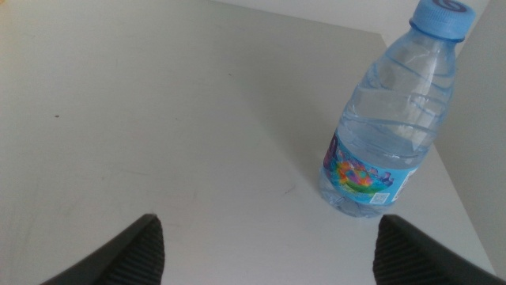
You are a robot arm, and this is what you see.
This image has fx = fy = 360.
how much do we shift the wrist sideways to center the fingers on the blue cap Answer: Right: 9.7 cm.
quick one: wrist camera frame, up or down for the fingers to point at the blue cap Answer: Up.
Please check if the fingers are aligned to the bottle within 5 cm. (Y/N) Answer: N.
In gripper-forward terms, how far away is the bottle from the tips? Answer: 12.1 cm.
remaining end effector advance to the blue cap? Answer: 10.8 cm.
